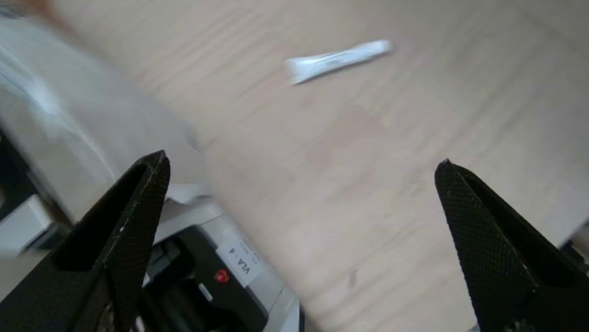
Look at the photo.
How far is the tube seen at (337,60) from me, looking through this camera?
[1] 11 inches
[2] 6 inches
[1] 11 inches
What is the depth value of the spot at pixel (84,45)?
[1] 14 inches
[2] 112 inches
[3] 56 inches
[4] 28 inches
[1] 14 inches
Work out how far the spot at pixel (317,77) is from the camera's viewpoint.
[1] 11 inches
[2] 6 inches
[1] 11 inches
